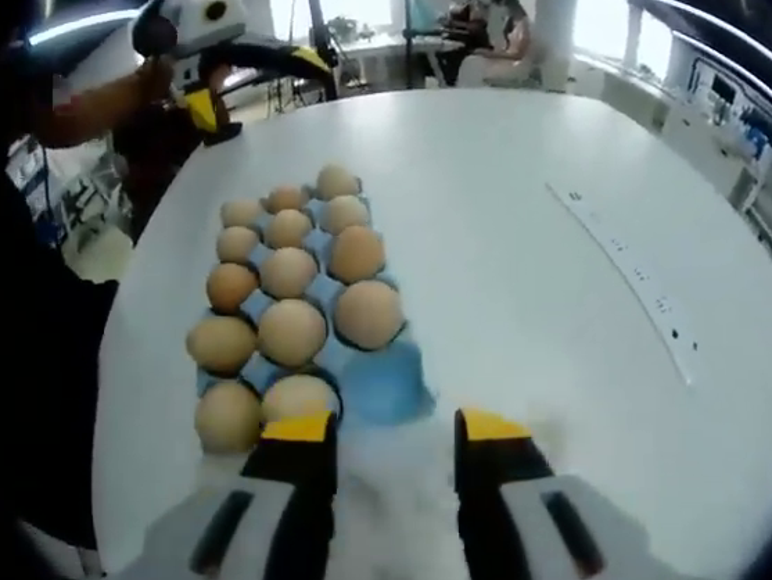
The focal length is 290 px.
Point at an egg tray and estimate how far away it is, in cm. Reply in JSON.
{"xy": [381, 390], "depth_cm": 14.9}
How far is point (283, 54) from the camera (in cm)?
19.8
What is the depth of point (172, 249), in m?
0.28
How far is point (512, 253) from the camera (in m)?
0.24
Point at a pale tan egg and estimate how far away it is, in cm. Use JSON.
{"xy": [288, 269], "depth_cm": 17.7}
